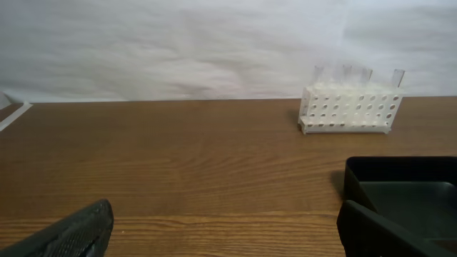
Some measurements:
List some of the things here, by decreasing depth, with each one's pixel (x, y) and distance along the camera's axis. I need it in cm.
- white test tube rack: [341, 105], 45.4 cm
- black plastic bin: [418, 195], 33.2 cm

